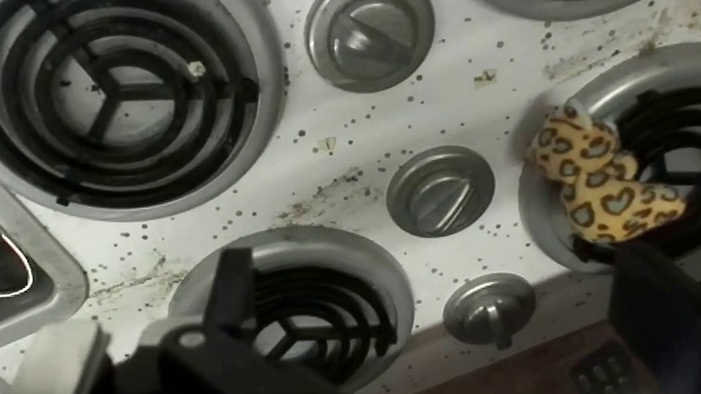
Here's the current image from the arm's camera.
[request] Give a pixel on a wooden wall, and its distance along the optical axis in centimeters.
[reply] I can't answer that: there isn't a wooden wall in the photo.
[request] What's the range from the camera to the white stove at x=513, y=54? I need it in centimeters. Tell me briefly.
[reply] Its depth is about 29.2cm.
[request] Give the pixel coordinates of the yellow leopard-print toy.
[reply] x=600, y=178
